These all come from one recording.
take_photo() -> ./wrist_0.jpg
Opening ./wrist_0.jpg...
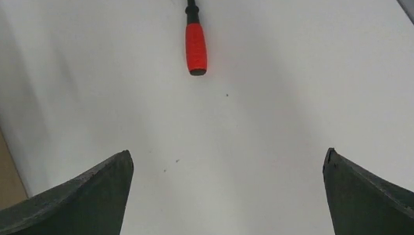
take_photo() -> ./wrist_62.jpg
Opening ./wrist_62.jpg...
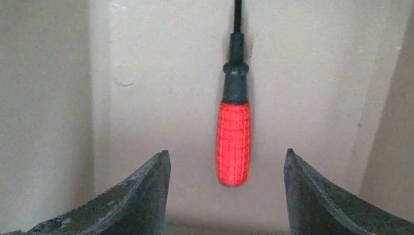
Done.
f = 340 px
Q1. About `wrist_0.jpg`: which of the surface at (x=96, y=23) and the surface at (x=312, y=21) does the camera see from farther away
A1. the surface at (x=96, y=23)

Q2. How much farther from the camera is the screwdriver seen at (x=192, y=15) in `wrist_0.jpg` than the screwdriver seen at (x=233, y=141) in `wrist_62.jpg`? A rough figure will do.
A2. 17 centimeters

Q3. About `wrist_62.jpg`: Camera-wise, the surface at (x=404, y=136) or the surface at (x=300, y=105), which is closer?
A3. the surface at (x=404, y=136)

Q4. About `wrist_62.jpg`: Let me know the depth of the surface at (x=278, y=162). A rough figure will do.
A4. 24 centimeters

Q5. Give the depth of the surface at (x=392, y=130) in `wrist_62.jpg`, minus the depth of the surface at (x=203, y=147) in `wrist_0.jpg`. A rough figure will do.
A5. -17 centimeters

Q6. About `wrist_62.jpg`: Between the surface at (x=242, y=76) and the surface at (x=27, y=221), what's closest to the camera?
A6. the surface at (x=27, y=221)

